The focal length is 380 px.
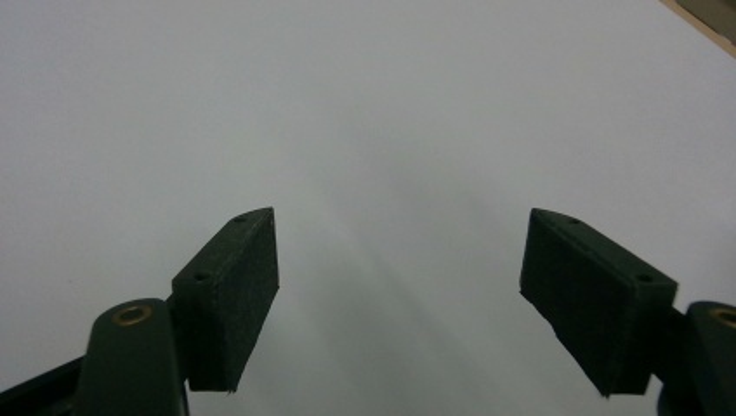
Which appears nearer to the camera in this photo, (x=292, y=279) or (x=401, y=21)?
(x=292, y=279)

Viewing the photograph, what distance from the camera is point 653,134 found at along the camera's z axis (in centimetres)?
22.7

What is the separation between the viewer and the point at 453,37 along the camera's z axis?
0.730 feet

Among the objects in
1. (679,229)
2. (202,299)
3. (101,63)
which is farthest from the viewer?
(679,229)

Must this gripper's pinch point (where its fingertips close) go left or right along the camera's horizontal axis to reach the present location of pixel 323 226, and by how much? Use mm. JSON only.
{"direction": "left", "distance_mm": 25}

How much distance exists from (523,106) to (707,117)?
0.15 meters

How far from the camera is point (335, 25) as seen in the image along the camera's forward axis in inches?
7.90

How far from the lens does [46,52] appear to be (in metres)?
0.15

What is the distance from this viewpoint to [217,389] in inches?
2.76

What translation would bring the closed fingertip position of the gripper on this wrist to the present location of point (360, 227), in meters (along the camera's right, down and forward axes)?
(-0.012, 0.001, 0.035)

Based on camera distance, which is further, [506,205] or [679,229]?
[679,229]

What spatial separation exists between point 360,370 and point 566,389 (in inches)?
3.07

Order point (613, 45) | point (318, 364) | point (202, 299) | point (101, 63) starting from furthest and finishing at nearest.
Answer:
point (613, 45) > point (101, 63) > point (318, 364) > point (202, 299)

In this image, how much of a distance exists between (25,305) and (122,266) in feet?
0.08

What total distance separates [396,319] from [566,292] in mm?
65

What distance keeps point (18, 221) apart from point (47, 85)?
0.06 m

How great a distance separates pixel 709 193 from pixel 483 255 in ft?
0.53

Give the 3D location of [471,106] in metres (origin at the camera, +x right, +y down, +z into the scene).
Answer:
(0.054, -0.053, 0.197)

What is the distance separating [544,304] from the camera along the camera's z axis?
0.09m

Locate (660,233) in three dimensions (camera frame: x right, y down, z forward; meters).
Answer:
(0.147, 0.013, 0.188)

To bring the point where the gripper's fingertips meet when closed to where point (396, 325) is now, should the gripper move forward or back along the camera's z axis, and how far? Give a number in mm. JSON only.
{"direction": "forward", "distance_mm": 20}

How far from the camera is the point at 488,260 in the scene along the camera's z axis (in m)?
0.15

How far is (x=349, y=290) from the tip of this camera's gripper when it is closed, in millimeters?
35

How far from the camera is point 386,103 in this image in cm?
18.3

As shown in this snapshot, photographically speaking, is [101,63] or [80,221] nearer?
[80,221]

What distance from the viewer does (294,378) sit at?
11.7 centimetres

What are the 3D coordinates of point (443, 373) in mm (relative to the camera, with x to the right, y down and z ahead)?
(26, 57, 129)
